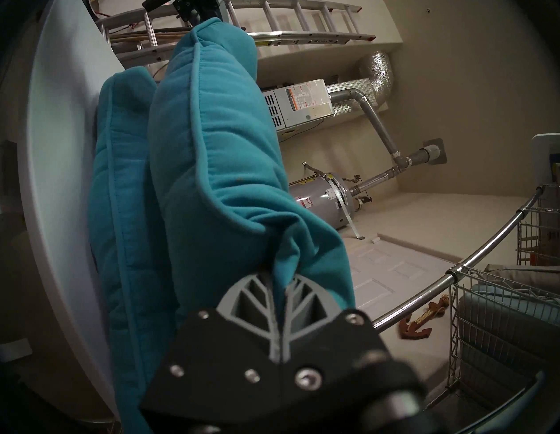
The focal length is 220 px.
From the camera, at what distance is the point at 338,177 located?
2.33 meters

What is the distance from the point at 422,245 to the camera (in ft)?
4.93

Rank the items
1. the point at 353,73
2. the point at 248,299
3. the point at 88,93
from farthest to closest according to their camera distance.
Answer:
1. the point at 353,73
2. the point at 88,93
3. the point at 248,299

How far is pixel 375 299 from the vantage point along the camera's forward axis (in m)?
1.20

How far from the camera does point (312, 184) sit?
2.21m

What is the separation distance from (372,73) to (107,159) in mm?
2816

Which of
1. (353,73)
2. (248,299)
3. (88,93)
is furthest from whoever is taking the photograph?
(353,73)

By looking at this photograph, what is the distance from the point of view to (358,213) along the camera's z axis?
2.72m

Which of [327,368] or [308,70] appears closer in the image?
[327,368]

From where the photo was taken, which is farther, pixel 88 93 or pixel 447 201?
pixel 447 201

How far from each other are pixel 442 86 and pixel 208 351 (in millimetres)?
2783

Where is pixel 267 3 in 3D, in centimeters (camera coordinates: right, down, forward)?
(-9.4, -171.1, 142.1)

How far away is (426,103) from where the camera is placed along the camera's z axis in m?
2.09

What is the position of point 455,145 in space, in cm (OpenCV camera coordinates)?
(183.4, -74.2, 197.7)

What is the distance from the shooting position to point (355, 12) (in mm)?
1768

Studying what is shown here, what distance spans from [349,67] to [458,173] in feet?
5.77

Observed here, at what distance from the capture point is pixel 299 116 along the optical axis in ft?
6.00

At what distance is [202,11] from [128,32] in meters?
1.86

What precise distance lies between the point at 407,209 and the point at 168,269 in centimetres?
262.0

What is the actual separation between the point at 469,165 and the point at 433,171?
0.46 m

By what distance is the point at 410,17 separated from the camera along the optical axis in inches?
67.54

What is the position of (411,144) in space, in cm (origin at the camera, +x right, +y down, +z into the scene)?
(163.3, -89.7, 250.5)

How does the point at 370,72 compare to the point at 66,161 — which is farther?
the point at 370,72
